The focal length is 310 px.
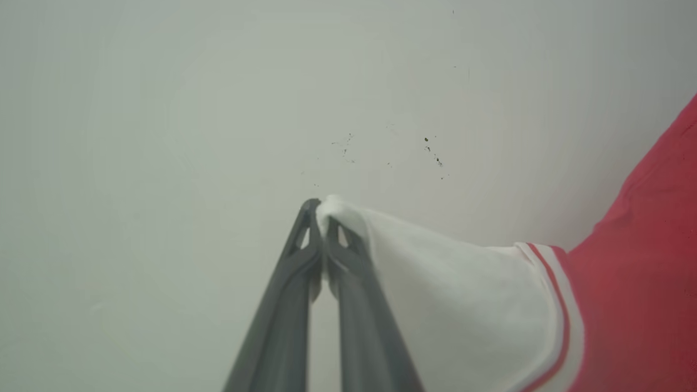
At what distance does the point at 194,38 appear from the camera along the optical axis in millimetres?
307

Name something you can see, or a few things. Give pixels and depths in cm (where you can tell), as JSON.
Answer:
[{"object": "garment", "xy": [659, 282]}, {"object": "white sleeve", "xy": [440, 294]}, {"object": "pale desk", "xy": [127, 157], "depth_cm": 29.9}]

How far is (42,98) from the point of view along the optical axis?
286 millimetres

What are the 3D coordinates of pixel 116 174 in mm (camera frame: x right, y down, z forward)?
(-234, -22, 298)

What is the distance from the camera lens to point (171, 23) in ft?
0.997

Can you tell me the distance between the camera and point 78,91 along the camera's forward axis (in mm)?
291

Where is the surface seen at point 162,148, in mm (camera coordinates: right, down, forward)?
(-190, -49, 305)

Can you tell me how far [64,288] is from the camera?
29.1cm

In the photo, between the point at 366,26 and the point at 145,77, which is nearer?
the point at 145,77

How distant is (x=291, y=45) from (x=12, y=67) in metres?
0.290

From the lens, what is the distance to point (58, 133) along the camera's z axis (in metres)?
0.288

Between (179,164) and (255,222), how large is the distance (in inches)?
3.89

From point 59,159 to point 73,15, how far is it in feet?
0.498

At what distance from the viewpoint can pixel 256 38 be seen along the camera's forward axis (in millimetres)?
316

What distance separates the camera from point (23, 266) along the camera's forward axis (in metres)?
0.285

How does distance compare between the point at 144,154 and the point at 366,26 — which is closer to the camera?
the point at 144,154

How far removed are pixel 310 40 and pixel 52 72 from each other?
0.877ft
